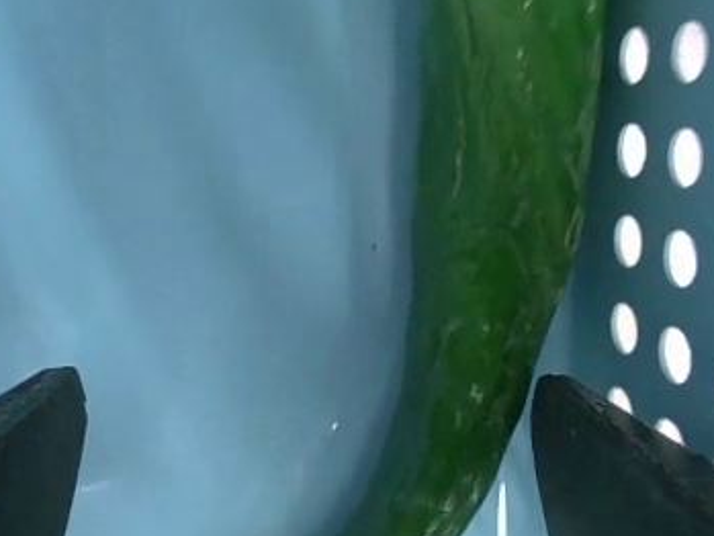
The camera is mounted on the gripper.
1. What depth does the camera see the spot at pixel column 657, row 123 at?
Roughly 13.5 centimeters
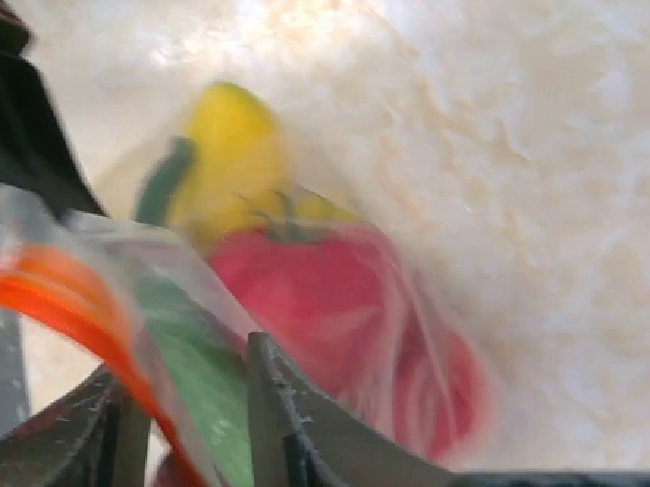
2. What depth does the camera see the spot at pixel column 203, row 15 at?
Roughly 37.7 centimeters
